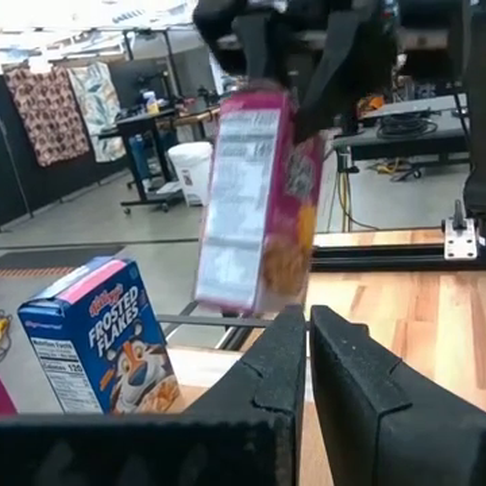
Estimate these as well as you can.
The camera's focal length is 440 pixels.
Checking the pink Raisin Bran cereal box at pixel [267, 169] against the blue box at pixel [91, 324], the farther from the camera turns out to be the blue box.
